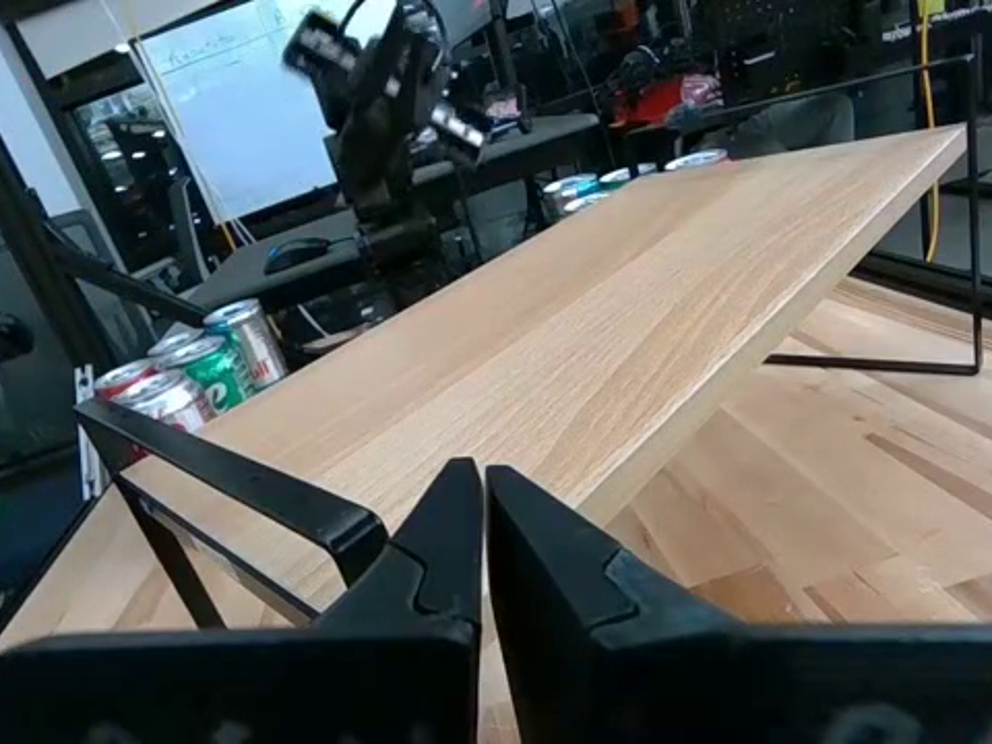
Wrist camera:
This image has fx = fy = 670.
| forward distance from the gripper tips along the gripper's pointing direction to the silver can at (164, 395) | 35 centimeters |
| the silver can at (164, 395) lateral offset from jaws | left 20 centimeters |
